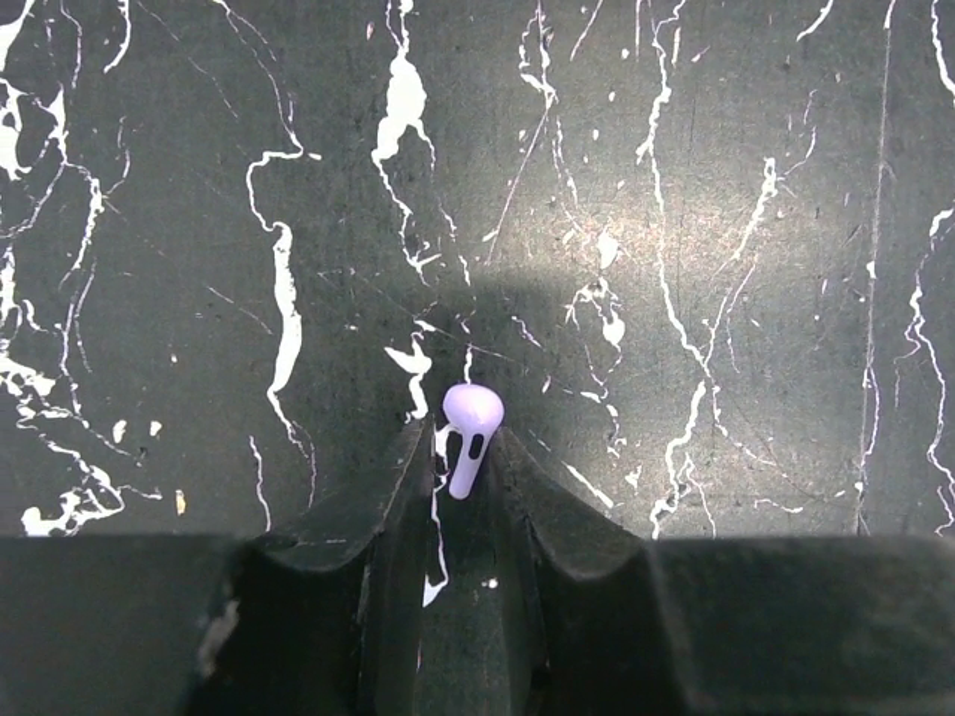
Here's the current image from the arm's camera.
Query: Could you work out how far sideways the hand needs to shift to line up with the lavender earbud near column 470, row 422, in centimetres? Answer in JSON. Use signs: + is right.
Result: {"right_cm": 0.3}
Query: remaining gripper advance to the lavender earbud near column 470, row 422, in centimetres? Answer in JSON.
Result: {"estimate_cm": 0.8}
